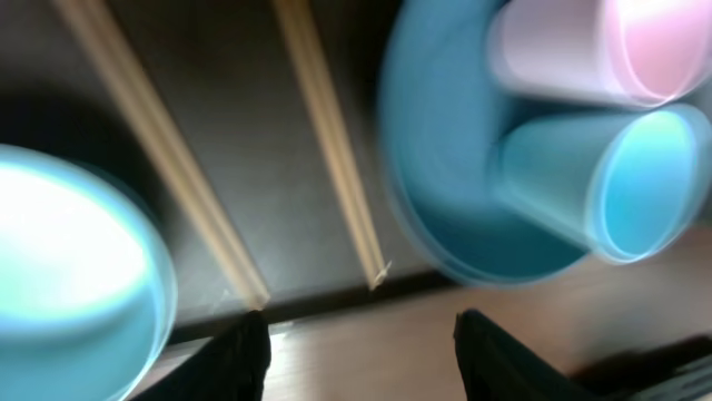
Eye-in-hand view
The light blue cup at (604,176) would fall on which page of a book spread, left or right, if the image is printed as-is? Answer in JSON.
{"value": "right"}
Would packing the small pink cup at (584,50) away shrink the tally of items left of the gripper in the camera's view? Answer in JSON.
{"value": "no"}
If the camera image were accidentally flipped horizontally twice, which side of the gripper would the light blue cup at (604,176) be on, left or right? Answer in JSON.
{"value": "right"}
